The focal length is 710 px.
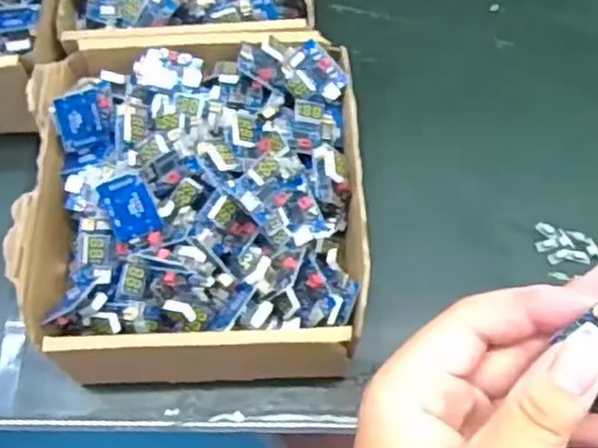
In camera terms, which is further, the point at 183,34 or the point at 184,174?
the point at 183,34

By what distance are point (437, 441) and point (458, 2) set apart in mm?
293

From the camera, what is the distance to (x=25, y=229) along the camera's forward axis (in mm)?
312

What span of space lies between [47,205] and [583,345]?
0.765ft

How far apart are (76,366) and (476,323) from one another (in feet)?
0.598

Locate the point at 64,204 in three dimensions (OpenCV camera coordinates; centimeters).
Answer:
(-11.3, -1.0, 33.6)

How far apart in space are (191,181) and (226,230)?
0.028m

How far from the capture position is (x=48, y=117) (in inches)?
13.33

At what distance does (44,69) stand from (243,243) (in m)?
0.134

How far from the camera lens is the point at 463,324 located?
261 millimetres

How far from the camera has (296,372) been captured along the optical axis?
0.348m

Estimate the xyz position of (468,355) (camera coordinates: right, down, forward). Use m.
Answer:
(0.061, 0.048, 0.260)

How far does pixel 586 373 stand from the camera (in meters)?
0.239

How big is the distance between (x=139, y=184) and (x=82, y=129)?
0.052 m

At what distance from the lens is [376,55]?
1.421 ft

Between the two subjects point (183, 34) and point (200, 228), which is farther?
point (183, 34)

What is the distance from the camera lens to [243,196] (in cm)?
30.8

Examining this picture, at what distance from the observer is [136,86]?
1.159ft

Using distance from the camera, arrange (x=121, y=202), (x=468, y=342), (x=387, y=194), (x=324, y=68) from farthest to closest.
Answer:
1. (x=387, y=194)
2. (x=324, y=68)
3. (x=121, y=202)
4. (x=468, y=342)

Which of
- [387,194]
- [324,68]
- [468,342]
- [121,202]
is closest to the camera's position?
[468,342]

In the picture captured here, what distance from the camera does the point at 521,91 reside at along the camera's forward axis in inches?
16.99

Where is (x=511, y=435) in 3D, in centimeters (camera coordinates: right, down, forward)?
(6.9, 6.9, 23.6)

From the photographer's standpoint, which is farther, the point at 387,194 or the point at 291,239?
the point at 387,194
